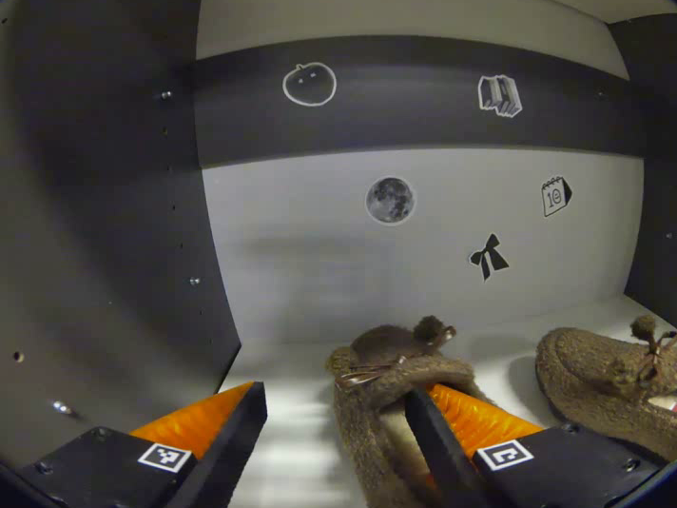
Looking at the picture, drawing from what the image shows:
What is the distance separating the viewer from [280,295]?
11.14 inches

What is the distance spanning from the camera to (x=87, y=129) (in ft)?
0.329

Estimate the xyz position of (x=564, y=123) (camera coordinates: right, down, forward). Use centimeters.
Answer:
(22.2, -14.2, 20.8)

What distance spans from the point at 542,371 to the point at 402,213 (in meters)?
0.185

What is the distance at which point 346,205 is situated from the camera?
25.1 centimetres

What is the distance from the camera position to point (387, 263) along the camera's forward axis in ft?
0.879

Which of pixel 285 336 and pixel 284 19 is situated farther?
pixel 285 336

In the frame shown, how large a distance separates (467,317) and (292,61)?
321mm

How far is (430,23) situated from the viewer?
0.187 meters

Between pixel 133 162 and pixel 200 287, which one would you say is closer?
pixel 133 162

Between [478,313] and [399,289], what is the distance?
9.3 cm

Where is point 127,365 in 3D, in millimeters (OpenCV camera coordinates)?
(-113, 70, 125)

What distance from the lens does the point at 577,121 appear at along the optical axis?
20.5cm

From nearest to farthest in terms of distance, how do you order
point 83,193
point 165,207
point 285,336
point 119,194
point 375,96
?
1. point 83,193
2. point 119,194
3. point 165,207
4. point 375,96
5. point 285,336

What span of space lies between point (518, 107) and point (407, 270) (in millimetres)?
203

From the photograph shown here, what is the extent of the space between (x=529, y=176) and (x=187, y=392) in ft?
1.141

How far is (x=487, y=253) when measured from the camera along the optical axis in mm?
260

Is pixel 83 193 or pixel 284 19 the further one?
pixel 284 19

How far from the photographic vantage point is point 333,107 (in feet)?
0.731

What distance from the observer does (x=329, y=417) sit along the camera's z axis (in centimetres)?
20.0

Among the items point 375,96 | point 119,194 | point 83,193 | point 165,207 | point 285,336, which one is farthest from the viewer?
point 285,336

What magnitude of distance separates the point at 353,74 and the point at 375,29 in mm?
59

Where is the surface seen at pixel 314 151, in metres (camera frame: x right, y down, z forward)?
(-0.020, -0.096, 0.237)
